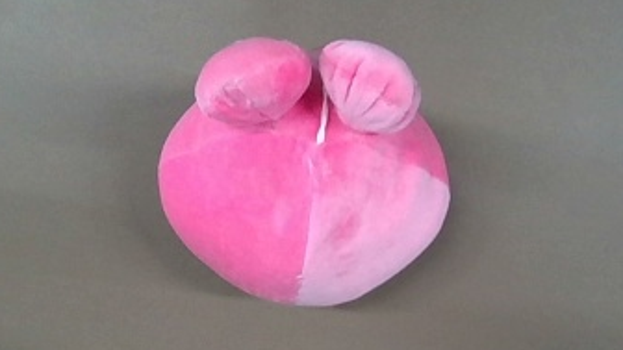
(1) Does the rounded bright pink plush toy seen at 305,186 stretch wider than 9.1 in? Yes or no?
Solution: No.
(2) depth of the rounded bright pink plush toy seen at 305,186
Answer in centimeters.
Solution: 39.0 cm.
